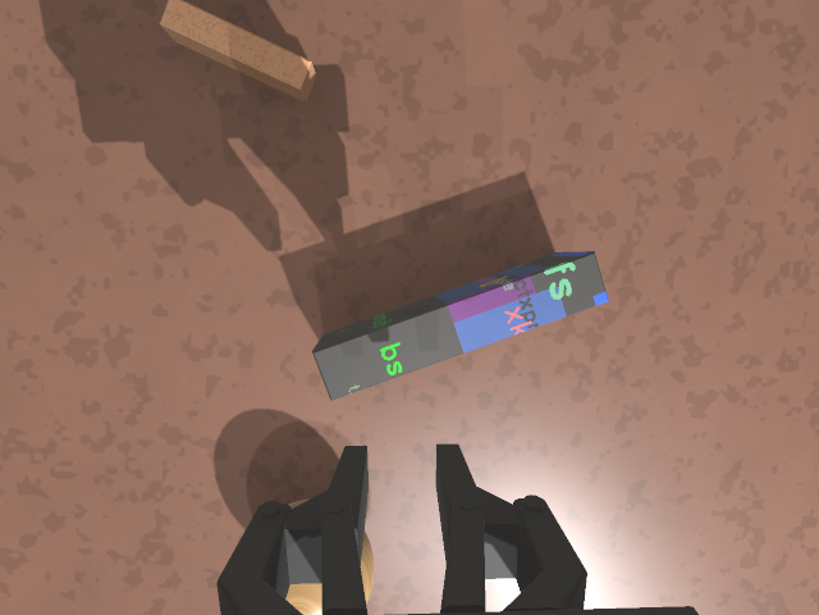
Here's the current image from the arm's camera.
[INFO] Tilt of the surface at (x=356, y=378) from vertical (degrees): 90 deg
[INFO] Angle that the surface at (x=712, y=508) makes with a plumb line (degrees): 90 deg
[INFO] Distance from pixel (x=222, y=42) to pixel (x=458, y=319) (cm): 14 centimeters
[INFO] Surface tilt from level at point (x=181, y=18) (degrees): 0 deg
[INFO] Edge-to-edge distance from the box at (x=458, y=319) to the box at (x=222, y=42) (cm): 10 centimeters
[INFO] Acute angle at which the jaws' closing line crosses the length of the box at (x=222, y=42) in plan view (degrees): 24 deg
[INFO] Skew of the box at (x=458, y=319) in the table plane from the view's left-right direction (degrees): 19 deg
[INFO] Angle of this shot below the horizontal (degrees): 82 deg
